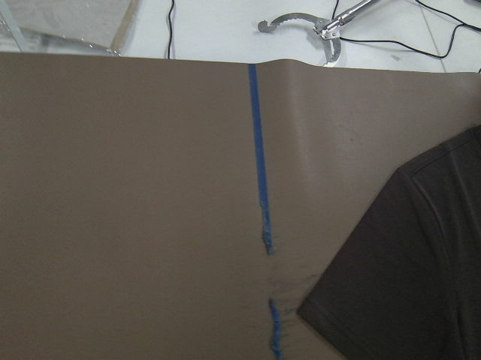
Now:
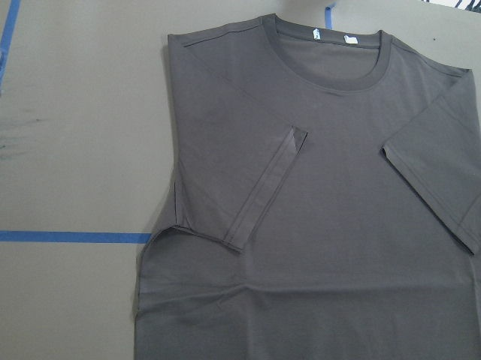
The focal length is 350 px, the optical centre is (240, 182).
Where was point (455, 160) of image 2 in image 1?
out of view
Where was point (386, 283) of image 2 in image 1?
out of view
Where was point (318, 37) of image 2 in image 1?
out of view
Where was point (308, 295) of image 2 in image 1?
out of view
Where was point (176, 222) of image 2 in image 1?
out of view
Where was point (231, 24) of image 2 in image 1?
[446, 141]
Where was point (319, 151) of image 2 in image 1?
out of view
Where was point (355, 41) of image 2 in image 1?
out of view
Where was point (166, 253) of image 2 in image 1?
out of view
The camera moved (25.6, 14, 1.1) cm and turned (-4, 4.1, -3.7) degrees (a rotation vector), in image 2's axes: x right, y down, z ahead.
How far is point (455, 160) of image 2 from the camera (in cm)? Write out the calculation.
Match in image 1: out of view, so can't triangulate
Estimated depth ≈ 47.5 cm
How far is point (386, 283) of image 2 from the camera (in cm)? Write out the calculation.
Match in image 1: out of view, so can't triangulate
Estimated depth ≈ 39.3 cm
